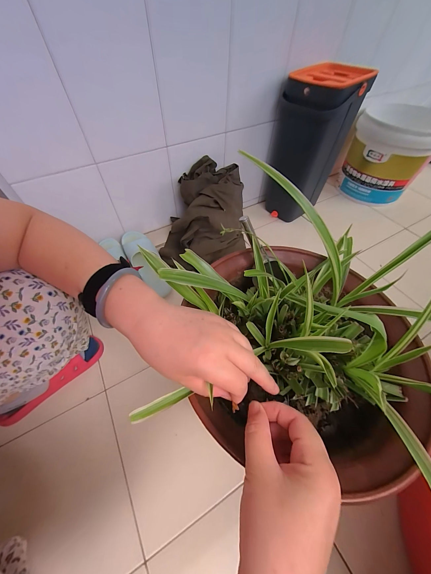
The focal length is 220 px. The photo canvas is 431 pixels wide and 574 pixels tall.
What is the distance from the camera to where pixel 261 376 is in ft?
0.739

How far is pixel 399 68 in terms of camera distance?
0.893 m

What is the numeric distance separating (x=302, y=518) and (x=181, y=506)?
0.430m

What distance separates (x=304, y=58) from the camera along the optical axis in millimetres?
754

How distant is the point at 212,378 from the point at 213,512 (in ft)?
1.396

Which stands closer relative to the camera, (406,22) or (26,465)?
(26,465)

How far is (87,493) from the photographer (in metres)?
0.468

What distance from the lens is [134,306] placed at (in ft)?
0.737

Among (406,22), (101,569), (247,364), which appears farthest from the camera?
(406,22)

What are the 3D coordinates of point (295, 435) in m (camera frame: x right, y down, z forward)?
(0.065, 0.119, 0.197)

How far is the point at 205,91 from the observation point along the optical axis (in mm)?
919

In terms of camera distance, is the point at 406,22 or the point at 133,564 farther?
the point at 406,22

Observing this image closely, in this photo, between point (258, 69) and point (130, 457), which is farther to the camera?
point (258, 69)

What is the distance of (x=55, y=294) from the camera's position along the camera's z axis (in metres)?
0.276

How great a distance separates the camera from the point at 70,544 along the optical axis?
1.415 ft

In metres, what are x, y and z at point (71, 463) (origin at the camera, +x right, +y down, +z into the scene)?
(-0.304, 0.363, 0.486)

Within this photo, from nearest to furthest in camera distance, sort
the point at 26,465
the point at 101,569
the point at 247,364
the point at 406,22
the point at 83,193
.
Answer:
the point at 247,364, the point at 101,569, the point at 26,465, the point at 83,193, the point at 406,22

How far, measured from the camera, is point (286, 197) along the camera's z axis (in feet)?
3.022

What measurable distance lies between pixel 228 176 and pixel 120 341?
599 mm

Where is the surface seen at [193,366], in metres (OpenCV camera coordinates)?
(-0.020, 0.067, 0.199)

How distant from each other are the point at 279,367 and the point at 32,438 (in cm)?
57.5

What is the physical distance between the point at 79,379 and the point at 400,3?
1.590 m

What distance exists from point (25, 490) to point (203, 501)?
350 millimetres
